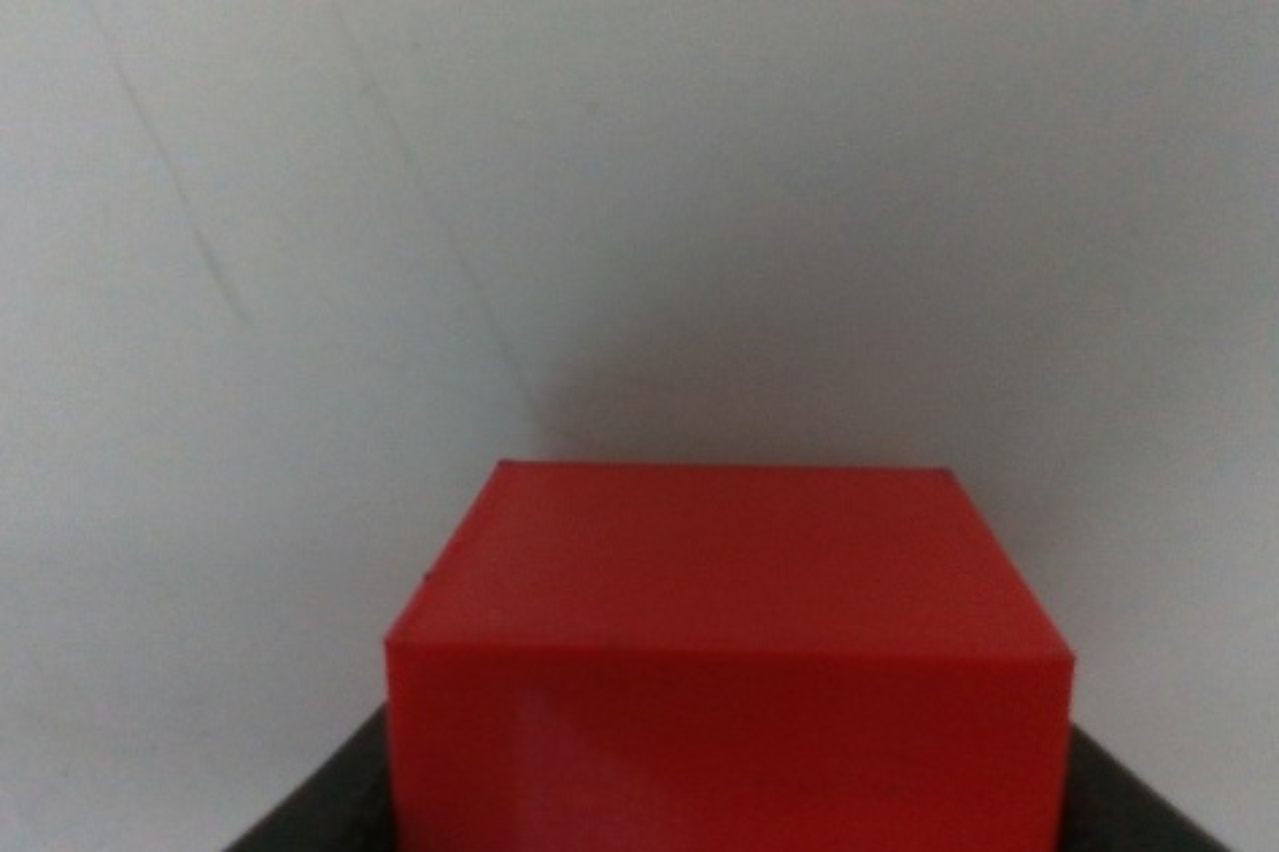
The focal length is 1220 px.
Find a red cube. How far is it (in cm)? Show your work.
Location: (721, 715)
Endpoints: (389, 717), (1067, 717)
Size in the image = 1067 - 389 = 678 px
Actual size ≈ 5.2 cm
Distance from the camera = focal length · actual size / size in the image = 1220 · 5.2 / 678 = 9.4 cm
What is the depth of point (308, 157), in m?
0.13
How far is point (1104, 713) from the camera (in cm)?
14.6
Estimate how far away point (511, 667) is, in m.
0.09
